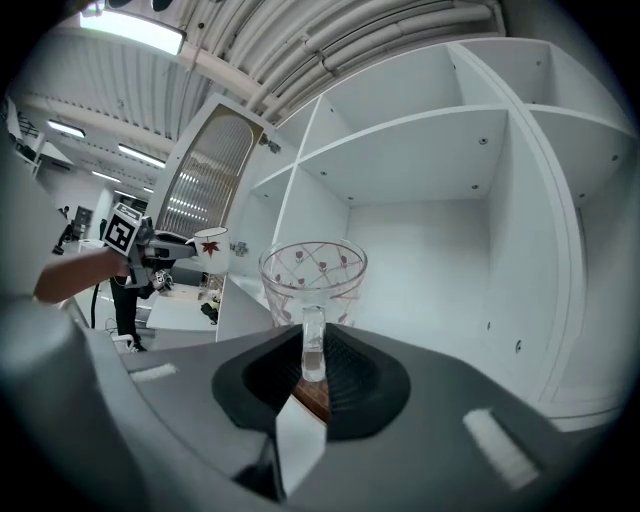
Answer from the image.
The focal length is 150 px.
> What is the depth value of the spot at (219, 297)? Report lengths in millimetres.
Estimated at 1232 millimetres.
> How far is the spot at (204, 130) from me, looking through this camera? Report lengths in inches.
Estimated at 14.4 inches.
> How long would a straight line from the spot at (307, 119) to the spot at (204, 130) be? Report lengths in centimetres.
Somewhere around 37.7 centimetres.
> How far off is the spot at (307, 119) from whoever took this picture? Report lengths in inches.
Roughly 18.5 inches.
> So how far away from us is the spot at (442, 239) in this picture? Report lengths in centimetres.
Roughly 29.4 centimetres.
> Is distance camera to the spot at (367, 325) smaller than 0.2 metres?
no
